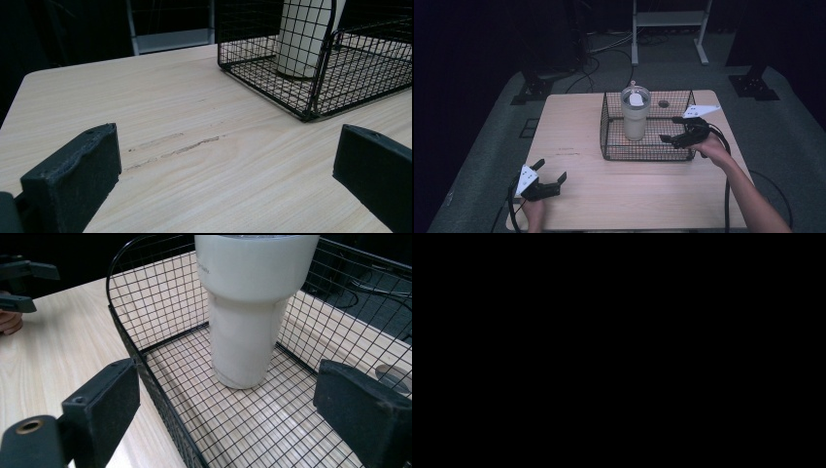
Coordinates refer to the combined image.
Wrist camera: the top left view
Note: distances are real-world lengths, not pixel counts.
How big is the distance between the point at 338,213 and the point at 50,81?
0.465 metres

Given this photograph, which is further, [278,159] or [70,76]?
[70,76]

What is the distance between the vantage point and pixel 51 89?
1.215 ft

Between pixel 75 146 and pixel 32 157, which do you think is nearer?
pixel 75 146

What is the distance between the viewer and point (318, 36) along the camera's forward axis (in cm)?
32.4

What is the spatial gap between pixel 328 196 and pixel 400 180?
0.409 ft

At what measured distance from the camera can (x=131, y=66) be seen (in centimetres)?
45.4

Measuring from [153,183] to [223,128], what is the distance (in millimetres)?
102

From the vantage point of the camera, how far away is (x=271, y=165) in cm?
20.2

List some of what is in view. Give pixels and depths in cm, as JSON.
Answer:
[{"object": "tumbler", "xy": [302, 35], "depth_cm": 30.8}, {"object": "basket", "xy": [317, 70], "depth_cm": 22.1}]

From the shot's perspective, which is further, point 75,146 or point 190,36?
point 190,36

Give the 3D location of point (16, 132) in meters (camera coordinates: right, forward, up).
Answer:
(-0.225, 0.263, -0.019)

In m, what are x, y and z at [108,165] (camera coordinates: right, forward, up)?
(-0.036, 0.083, -0.018)

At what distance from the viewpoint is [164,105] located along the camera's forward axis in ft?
1.011

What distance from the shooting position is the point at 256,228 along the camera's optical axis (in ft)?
0.495

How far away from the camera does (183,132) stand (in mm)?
250

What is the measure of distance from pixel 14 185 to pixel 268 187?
0.715 feet

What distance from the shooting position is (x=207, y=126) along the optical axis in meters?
0.259
